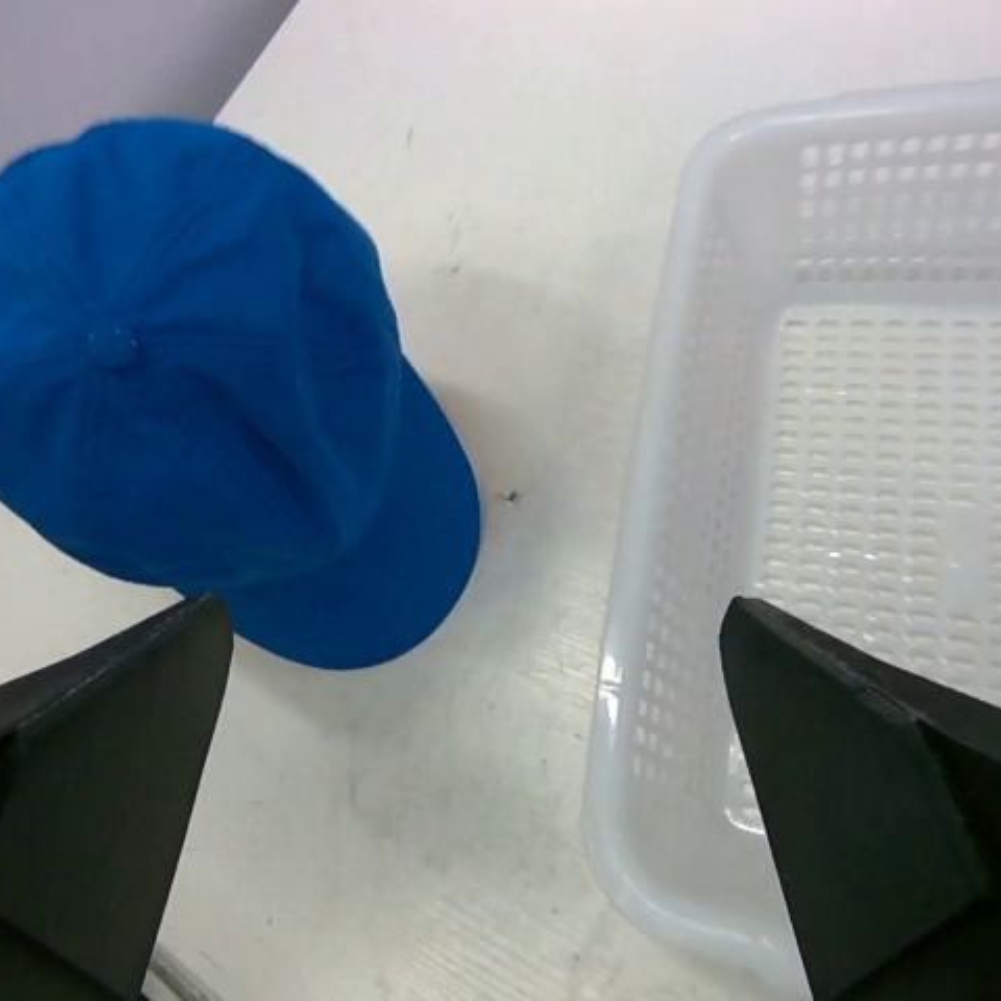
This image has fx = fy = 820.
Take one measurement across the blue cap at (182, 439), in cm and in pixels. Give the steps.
Physical size ≈ 17.2 cm
Edge pixels: (81, 562), (360, 227)
Size in pixels = sqrt((360 - 81)^2 + (562 - 227)^2) = 436 px
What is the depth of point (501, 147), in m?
0.556
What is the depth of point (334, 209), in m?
0.329
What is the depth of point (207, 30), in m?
0.686
